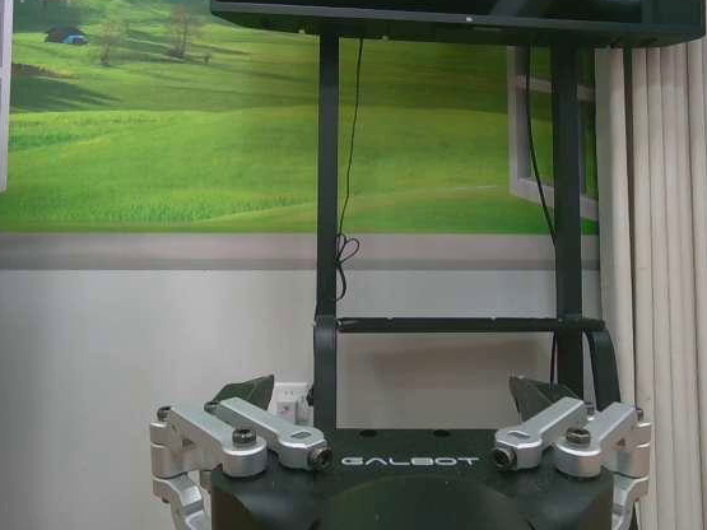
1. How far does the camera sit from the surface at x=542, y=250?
Roughly 115.3 centimetres
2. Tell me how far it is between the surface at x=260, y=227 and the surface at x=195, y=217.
Roughly 15.0 centimetres
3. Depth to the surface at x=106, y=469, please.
Roughly 111.9 centimetres
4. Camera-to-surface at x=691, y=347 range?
Roughly 100.5 centimetres
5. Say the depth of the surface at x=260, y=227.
Roughly 115.2 centimetres
